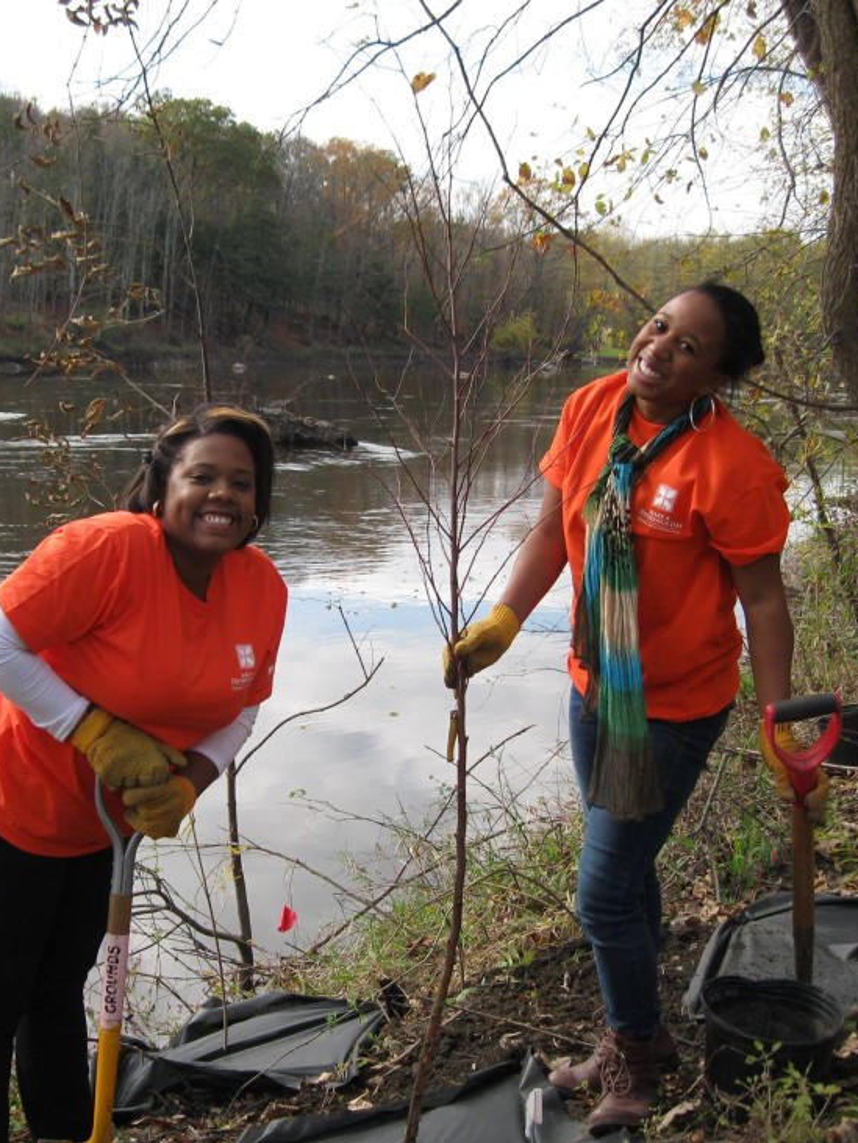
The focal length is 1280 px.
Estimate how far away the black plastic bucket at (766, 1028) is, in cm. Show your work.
Edges: (705, 1034), (845, 1034)
Physical size ≈ 27.9 cm
Size in pixels = 845 - 705 = 140 px
Distance = focal length · physical size / size in pixels = 1280 · 27.9 / 140 = 255.1 cm
